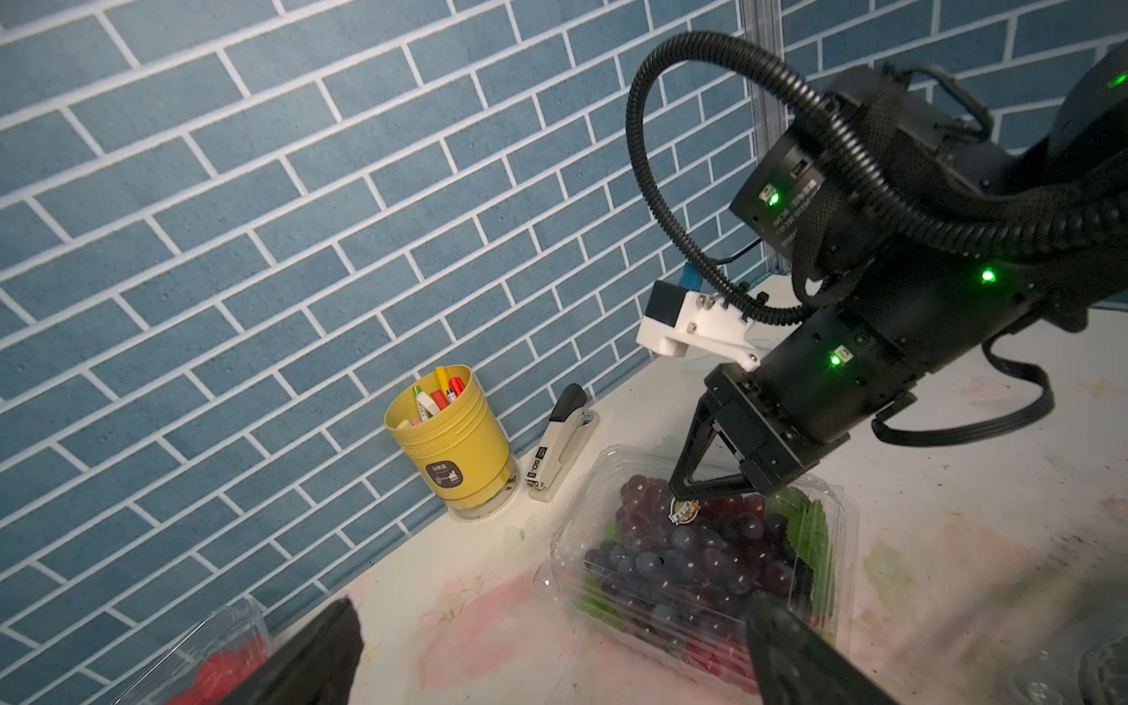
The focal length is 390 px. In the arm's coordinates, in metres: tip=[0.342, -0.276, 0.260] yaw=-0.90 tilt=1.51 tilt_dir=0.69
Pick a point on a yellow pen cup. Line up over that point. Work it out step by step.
Yellow pen cup: pixel (448, 439)
Going straight down, the gripper lands: below the picture
Offset right in the picture ~ -0.169 m
Offset up in the picture ~ 0.285 m
Picture right, in the arm's axes = (cos(yaw), sin(yaw)) = (cos(-0.90), sin(-0.90)) = (0.622, -0.783)
Picture up, in the arm's axes = (-sin(yaw), cos(yaw)) = (0.783, 0.622)
Move = offset right * picture right + offset up * picture up = -0.169 * (0.622, -0.783) + 0.285 * (0.783, 0.622) = (0.118, 0.310) m
Goal = tip + move = (0.342, -0.276) + (0.118, 0.310) = (0.460, 0.034) m
Length of the move = sqrt(0.118**2 + 0.310**2) = 0.332 m
Already lined up (within 0.02 m)? 0.332 >= 0.02, so no
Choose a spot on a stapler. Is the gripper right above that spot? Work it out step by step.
Stapler: pixel (561, 442)
Going straight down, the gripper lands: below the picture
Offset right in the picture ~ -0.067 m
Offset up in the picture ~ 0.338 m
Picture right, in the arm's axes = (cos(yaw), sin(yaw)) = (cos(-0.90), sin(-0.90)) = (0.622, -0.783)
Picture up, in the arm's axes = (-sin(yaw), cos(yaw)) = (0.783, 0.622)
Move = offset right * picture right + offset up * picture up = -0.067 * (0.622, -0.783) + 0.338 * (0.783, 0.622) = (0.223, 0.263) m
Goal = tip + move = (0.342, -0.276) + (0.223, 0.263) = (0.565, -0.013) m
Length of the move = sqrt(0.223**2 + 0.263**2) = 0.345 m
Lined up (within 0.02 m)? 0.345 >= 0.02, so no
